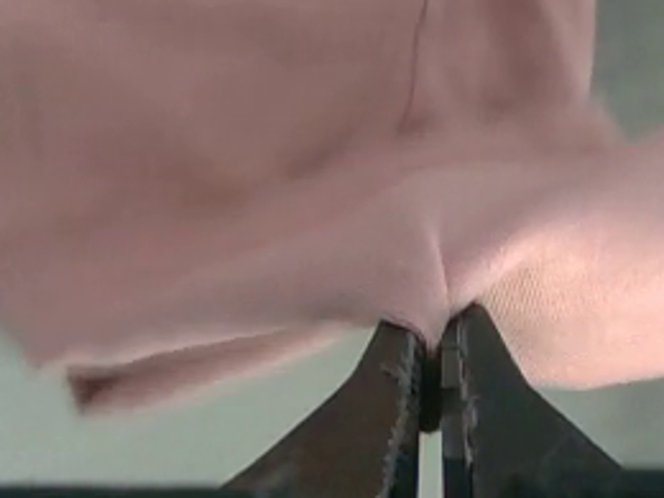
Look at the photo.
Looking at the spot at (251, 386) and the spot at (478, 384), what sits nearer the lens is the spot at (478, 384).
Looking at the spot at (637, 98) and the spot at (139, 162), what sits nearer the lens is the spot at (139, 162).
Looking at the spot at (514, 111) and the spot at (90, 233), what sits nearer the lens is the spot at (90, 233).
